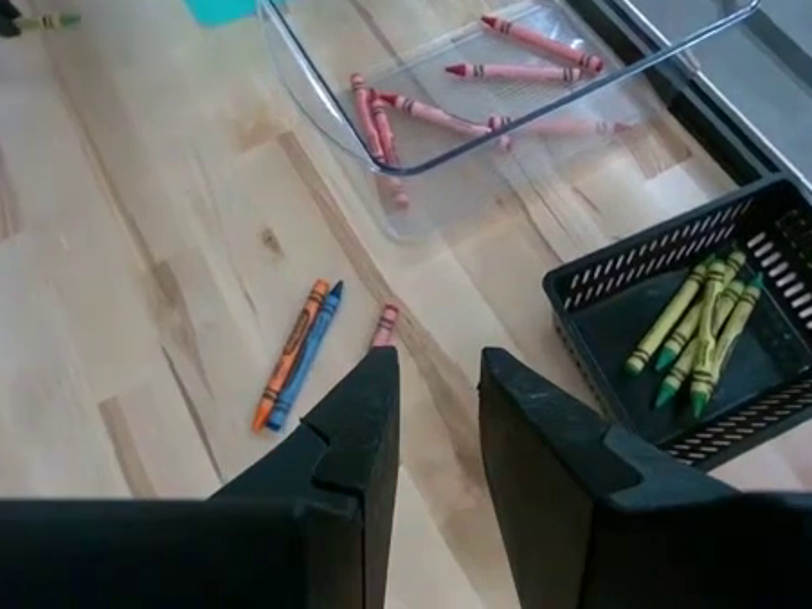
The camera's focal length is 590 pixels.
If you crop this photo a little at a time from the bottom edge, which of the red crayon at (512, 29) or the orange crayon at (292, 354) gets cut off first?

the orange crayon

Turned a quarter turn clockwise, would the orange crayon at (292, 354) sit above the red crayon at (512, 29) in the picture?

yes

Looking from the camera, should the label 'the orange crayon at (292, 354) is on the left of the red crayon at (512, 29)' be rejected?

no

